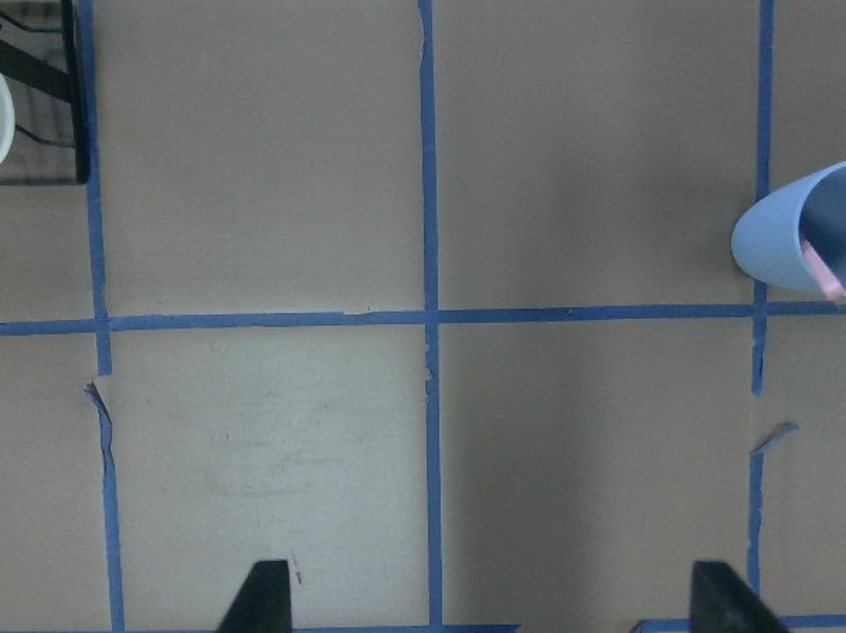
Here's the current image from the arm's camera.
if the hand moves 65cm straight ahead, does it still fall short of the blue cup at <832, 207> No.
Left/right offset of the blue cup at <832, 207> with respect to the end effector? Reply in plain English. I need to move sideways to line up with the blue cup at <832, 207>, and the move is 25.1cm to the right.
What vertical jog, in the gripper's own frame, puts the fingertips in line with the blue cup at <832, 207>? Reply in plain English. The gripper's vertical error to the blue cup at <832, 207>, expressed in its own frame, is 11.5cm up.
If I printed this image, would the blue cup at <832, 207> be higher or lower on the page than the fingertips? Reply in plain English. The blue cup at <832, 207> is higher in the image.
